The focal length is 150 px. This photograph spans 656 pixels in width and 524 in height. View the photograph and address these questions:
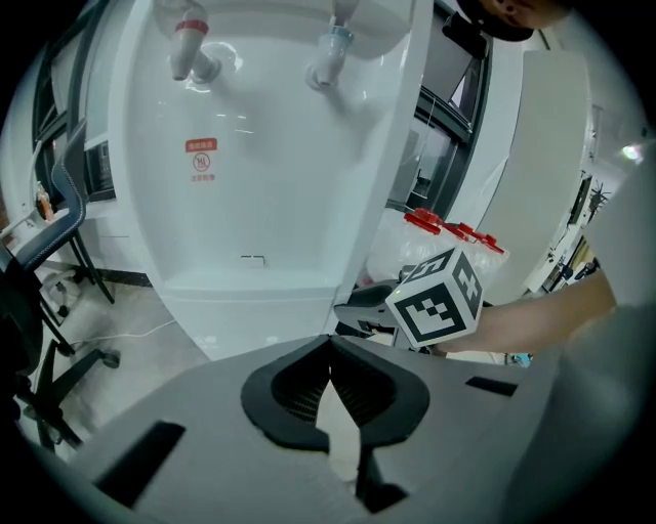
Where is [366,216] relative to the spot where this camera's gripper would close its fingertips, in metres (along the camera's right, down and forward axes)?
(0.035, -0.101, 0.058)

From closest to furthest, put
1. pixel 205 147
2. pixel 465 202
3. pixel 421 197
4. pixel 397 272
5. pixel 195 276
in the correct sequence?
pixel 205 147 → pixel 195 276 → pixel 397 272 → pixel 421 197 → pixel 465 202

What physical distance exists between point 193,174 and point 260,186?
2.91 inches

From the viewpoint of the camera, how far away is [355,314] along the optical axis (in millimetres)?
207

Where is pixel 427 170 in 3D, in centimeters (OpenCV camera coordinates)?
(79.5, -70.7, 100.5)

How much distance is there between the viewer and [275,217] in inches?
6.72

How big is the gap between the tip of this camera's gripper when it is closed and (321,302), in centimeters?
12.3

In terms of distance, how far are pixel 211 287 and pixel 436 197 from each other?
4.554 ft

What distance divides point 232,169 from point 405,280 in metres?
0.214

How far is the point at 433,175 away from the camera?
3.288ft

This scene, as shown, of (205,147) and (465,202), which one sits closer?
(205,147)

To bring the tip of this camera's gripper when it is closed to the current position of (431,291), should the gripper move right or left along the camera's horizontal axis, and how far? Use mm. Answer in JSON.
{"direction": "right", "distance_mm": 79}

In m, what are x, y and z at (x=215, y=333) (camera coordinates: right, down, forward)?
(-0.200, 0.133, 0.225)

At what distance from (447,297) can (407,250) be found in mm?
369

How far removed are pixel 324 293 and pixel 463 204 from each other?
118.4 centimetres

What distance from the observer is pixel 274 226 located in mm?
177

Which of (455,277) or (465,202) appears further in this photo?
(465,202)

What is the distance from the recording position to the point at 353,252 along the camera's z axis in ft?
0.639

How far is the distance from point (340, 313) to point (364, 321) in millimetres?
47

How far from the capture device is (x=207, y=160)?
0.371 feet

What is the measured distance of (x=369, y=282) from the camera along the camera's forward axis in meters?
0.543

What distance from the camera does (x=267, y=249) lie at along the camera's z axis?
192 millimetres

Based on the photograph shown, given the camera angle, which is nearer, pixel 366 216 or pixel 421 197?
pixel 366 216

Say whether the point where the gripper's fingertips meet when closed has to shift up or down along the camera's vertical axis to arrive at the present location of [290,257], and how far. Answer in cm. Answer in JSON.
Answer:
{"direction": "up", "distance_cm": 5.6}

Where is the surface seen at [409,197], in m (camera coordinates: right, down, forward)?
(0.428, -0.327, 0.726)

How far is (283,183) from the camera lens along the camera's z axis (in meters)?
0.151

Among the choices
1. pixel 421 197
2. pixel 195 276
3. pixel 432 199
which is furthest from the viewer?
pixel 432 199
